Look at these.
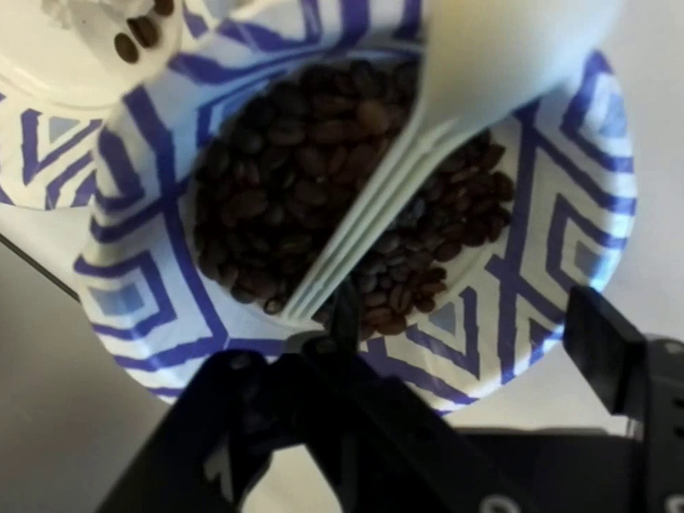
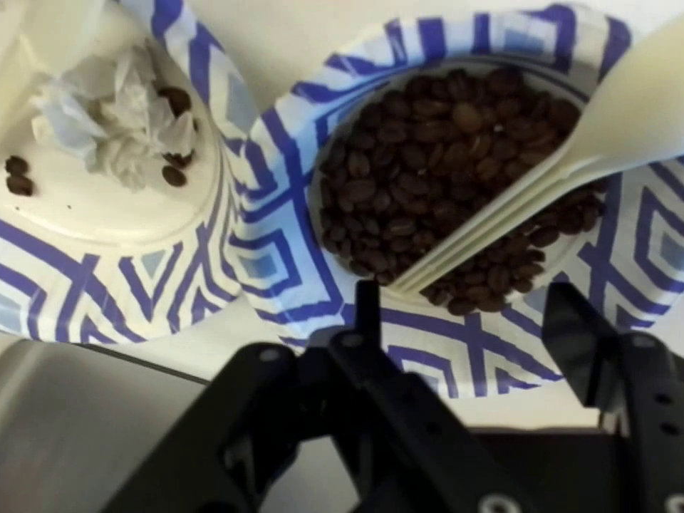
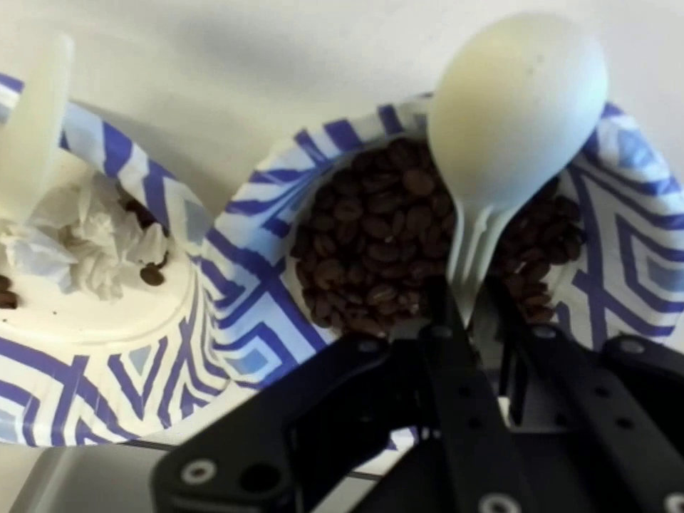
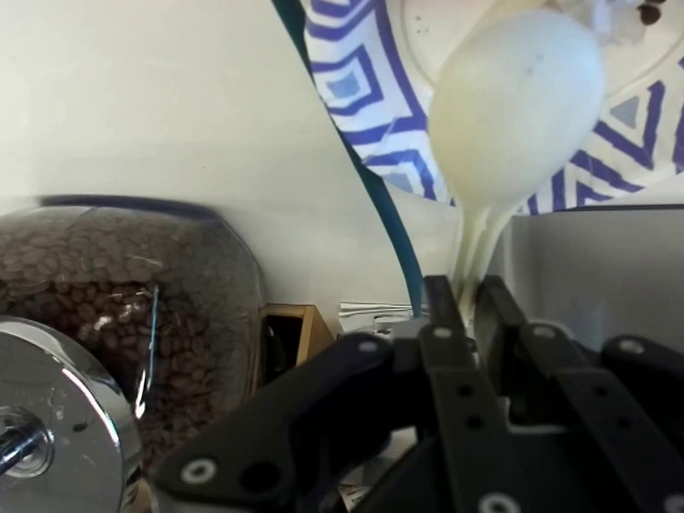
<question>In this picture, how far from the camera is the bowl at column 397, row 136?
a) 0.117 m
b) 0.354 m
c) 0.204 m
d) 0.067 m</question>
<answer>c</answer>
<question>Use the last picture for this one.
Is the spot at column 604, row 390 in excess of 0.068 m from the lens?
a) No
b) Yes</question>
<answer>b</answer>
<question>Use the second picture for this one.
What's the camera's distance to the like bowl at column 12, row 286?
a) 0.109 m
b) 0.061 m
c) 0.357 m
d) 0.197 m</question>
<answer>d</answer>
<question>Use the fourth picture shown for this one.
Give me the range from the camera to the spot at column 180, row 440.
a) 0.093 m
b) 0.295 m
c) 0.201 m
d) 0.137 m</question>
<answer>b</answer>
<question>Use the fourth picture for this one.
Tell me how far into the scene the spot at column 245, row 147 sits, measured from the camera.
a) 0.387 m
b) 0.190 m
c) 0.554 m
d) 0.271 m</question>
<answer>d</answer>
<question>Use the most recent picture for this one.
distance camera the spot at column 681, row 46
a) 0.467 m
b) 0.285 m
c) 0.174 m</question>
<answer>c</answer>
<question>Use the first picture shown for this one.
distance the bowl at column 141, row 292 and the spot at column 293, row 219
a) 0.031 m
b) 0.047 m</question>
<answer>b</answer>
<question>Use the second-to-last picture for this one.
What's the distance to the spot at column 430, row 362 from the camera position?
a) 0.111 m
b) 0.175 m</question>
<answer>a</answer>
